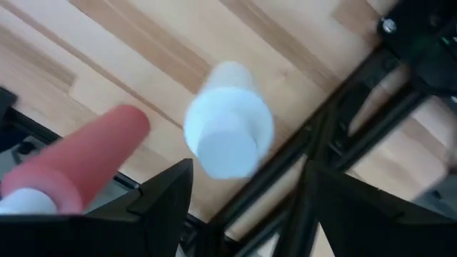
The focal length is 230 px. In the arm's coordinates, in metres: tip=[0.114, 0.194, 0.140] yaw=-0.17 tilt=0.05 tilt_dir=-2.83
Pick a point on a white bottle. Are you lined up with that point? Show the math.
White bottle: at (229, 128)
Where the gripper would land: (251, 169)
Error right in the image: about -0.011 m
Error up in the image: about 0.020 m
Image right, in the arm's axes = (cos(yaw), sin(yaw)) = (cos(-0.17), sin(-0.17)) = (0.986, -0.169)
Image up, in the arm's axes = (-sin(yaw), cos(yaw)) = (0.169, 0.986)
Move = error right * image right + error up * image up = -0.011 * (0.986, -0.169) + 0.020 * (0.169, 0.986) = (-0.007, 0.022) m
Target = tip + move = (0.114, 0.194) + (-0.007, 0.022) = (0.107, 0.216) m
Length of the move = sqrt((-0.007)^2 + 0.022^2) = 0.023 m
Lined up (within 0.02 m)? 0.023 >= 0.02, so no
